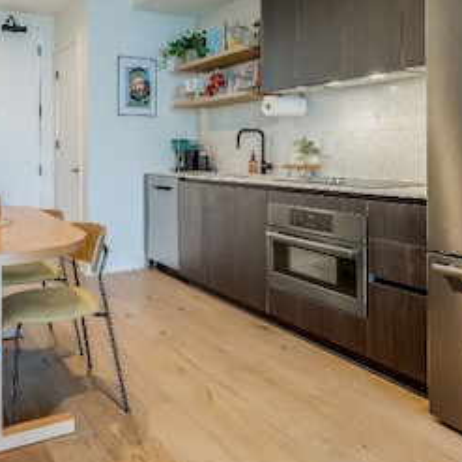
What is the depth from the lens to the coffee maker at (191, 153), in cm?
485.2
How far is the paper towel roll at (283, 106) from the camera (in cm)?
371.7
